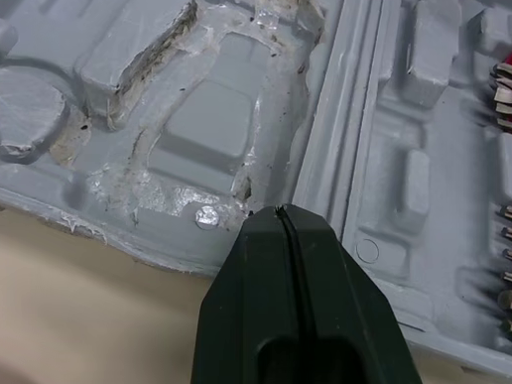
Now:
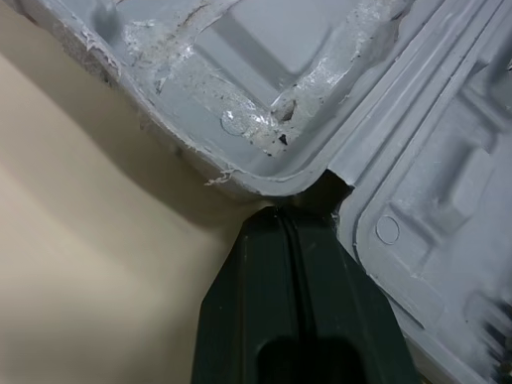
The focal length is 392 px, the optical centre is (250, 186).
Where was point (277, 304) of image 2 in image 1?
on the gripper
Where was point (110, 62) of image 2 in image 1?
moved
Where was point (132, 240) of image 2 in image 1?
out of view
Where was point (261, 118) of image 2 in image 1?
moved
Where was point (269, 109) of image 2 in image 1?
moved
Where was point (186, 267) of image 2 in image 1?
out of view
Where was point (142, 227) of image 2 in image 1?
out of view
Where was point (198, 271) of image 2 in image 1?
out of view
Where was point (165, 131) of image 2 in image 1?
moved
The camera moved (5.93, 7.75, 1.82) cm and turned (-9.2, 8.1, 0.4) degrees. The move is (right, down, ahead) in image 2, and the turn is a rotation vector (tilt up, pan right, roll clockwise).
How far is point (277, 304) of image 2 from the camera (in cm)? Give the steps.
Match in image 1: it moves with the camera, so can't triangulate
Estimated depth ≈ 6.1 cm
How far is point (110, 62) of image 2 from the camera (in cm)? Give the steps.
Match in image 1: it moved, so can't triangulate
Estimated depth ≈ 8.3 cm
